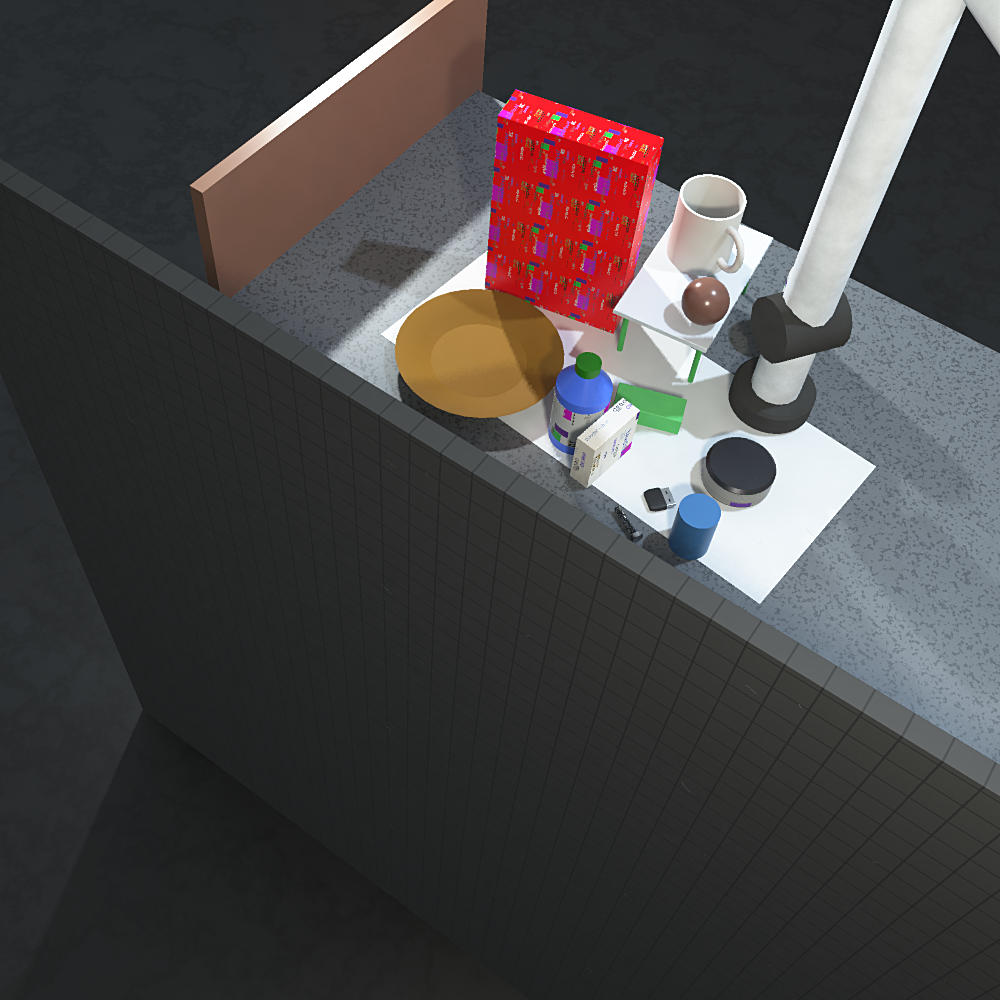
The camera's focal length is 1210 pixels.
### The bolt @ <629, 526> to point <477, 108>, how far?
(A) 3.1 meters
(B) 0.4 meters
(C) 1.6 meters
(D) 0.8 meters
(D)

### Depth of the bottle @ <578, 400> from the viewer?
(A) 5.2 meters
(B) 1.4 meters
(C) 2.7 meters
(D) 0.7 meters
(B)

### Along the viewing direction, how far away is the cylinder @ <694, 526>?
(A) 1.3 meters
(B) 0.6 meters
(A)

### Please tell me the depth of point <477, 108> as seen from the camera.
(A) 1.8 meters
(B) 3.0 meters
(A)

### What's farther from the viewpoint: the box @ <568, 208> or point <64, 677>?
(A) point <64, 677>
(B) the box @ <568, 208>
(A)

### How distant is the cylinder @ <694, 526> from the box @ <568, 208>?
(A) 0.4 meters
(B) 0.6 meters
(A)

